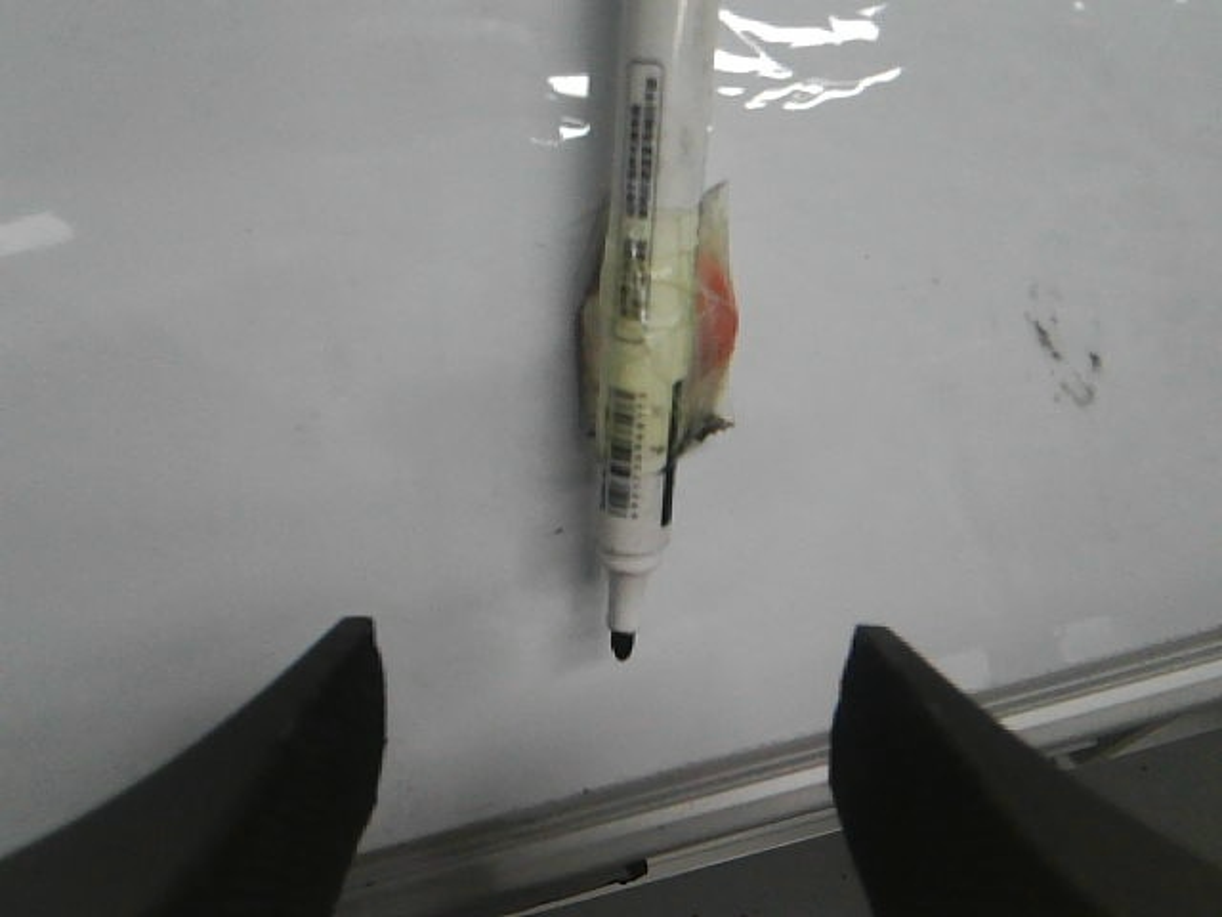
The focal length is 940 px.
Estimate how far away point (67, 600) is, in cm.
18.0
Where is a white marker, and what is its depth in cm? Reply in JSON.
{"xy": [648, 344], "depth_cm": 15.6}
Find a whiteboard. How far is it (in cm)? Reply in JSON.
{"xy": [270, 383], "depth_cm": 17.2}
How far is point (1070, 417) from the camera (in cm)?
20.2
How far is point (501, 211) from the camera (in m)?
0.169
